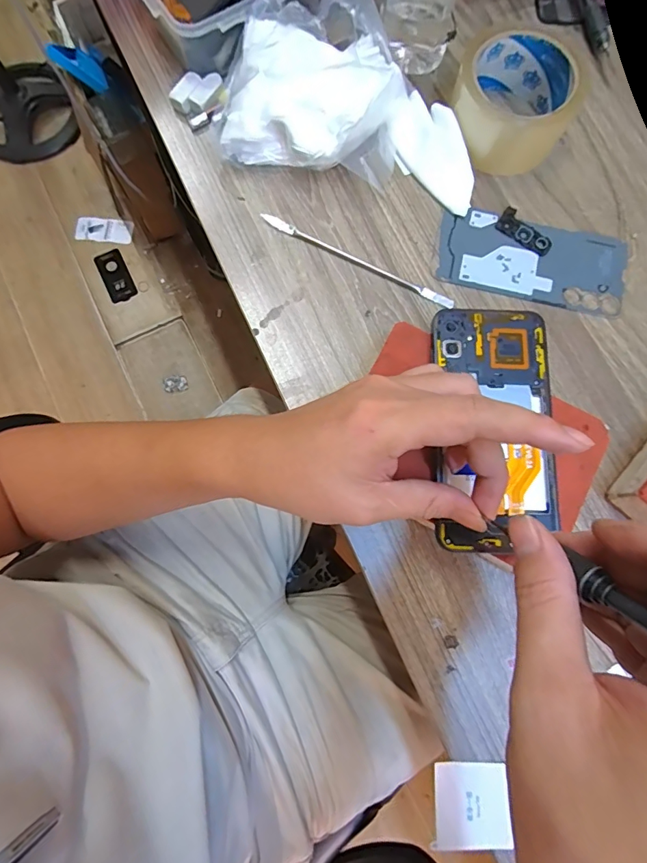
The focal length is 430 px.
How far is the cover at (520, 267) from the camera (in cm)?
35.2
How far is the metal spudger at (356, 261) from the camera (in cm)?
34.8
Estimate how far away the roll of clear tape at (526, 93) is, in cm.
35.1
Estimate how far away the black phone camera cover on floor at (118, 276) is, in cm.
115.4
